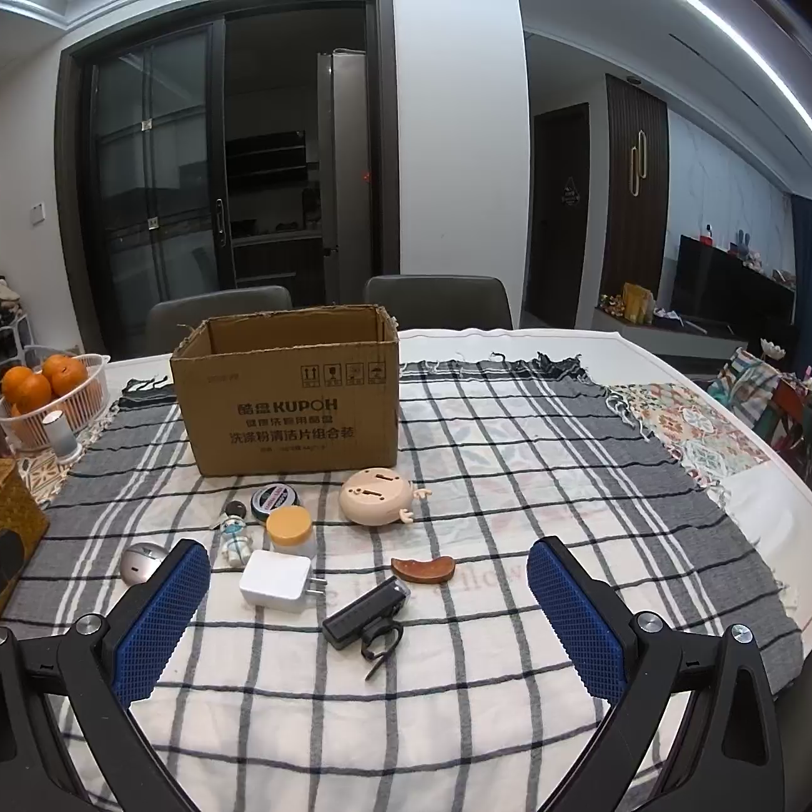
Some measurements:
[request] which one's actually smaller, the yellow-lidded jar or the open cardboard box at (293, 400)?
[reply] The yellow-lidded jar
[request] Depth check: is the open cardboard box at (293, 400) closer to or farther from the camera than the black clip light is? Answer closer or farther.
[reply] Farther
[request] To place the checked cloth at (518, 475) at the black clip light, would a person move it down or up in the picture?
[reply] Down
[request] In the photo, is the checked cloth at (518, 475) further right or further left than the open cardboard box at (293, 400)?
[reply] Right
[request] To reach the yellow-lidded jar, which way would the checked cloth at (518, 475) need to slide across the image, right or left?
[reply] Left
